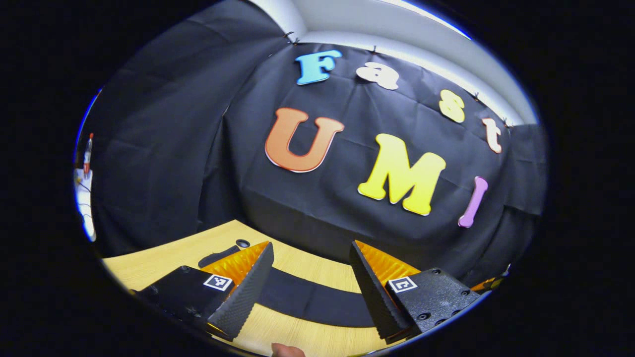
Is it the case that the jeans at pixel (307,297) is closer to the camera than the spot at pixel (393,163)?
Yes

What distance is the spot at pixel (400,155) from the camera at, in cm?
Roughly 58.5 centimeters

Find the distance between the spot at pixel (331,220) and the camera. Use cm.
Roughly 60.7 centimeters

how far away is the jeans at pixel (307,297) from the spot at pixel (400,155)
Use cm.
Roughly 66.5 centimeters

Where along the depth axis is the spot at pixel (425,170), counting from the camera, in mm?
Roughly 574 millimeters

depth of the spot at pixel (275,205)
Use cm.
Roughly 63.3 centimeters

